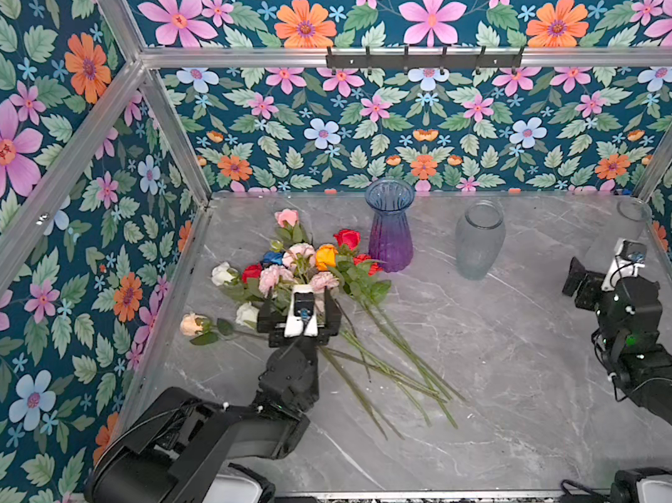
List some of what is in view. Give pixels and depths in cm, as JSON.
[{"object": "aluminium back crossbar", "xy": [429, 59], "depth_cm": 94.3}]
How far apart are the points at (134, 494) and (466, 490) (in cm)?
54.4
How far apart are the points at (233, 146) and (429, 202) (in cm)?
51.5
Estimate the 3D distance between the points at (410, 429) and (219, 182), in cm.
81.2
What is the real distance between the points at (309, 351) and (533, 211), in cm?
72.2
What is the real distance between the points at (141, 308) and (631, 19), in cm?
117.6
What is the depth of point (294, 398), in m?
0.682
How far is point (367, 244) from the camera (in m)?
1.042
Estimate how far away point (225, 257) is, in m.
1.090
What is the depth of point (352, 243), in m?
1.033
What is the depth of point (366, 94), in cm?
102.8
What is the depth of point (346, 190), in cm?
124.0
